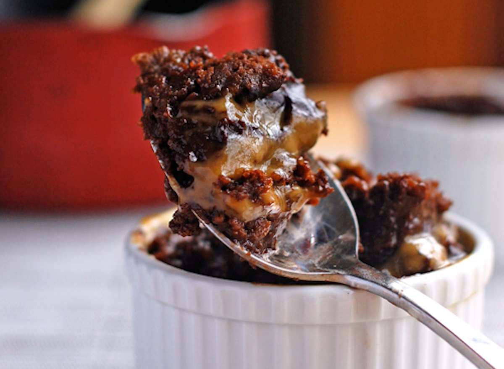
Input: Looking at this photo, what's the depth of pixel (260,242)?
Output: 0.230m.
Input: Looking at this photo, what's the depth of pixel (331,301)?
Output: 0.226m.
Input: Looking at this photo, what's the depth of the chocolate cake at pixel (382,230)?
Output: 0.250m.
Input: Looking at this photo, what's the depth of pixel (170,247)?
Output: 0.267m.
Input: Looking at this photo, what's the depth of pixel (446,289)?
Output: 0.234m.
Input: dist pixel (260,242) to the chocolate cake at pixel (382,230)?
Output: They're about 0.036m apart.
